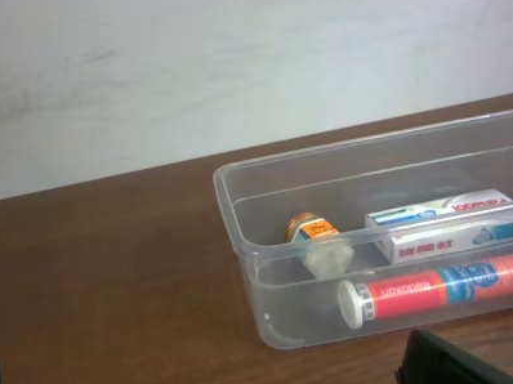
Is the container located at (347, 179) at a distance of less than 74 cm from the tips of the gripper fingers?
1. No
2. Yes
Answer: 2. Yes
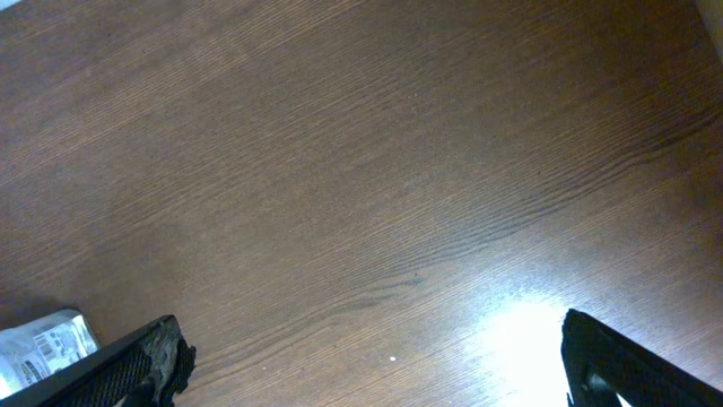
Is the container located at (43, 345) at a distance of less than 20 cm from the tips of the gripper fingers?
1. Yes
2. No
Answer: 2. No
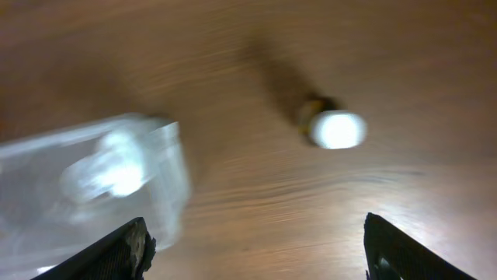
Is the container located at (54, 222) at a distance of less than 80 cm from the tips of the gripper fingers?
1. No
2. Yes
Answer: 2. Yes
